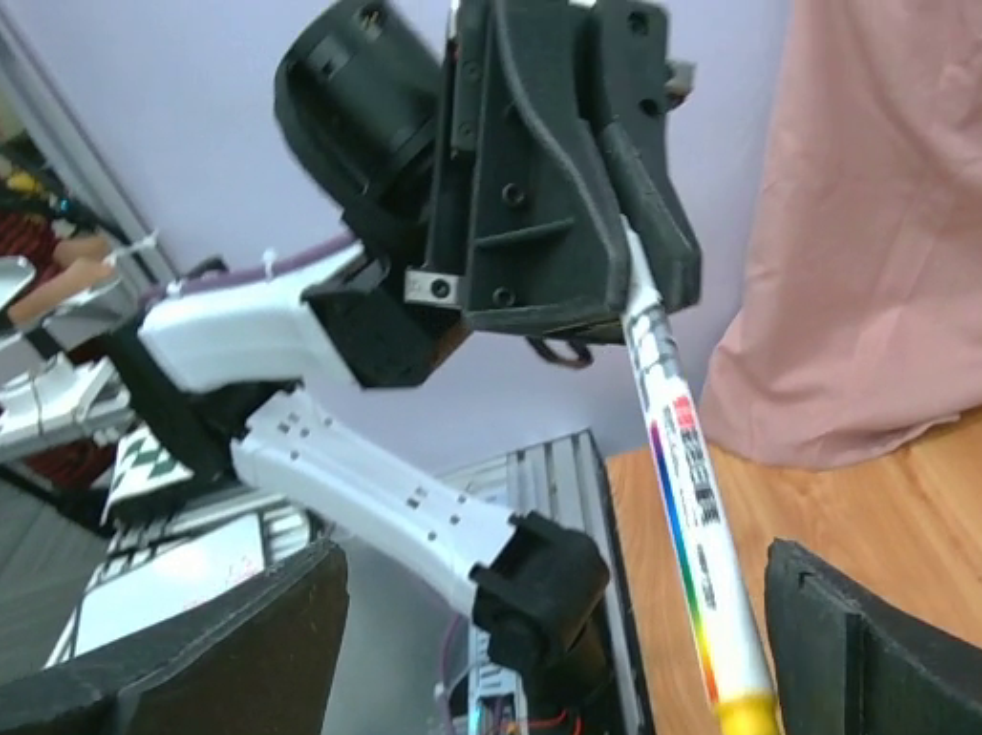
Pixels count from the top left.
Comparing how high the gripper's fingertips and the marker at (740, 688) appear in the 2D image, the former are higher.
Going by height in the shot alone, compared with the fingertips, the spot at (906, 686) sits lower.
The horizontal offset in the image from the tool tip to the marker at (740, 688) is 1.1 inches right.
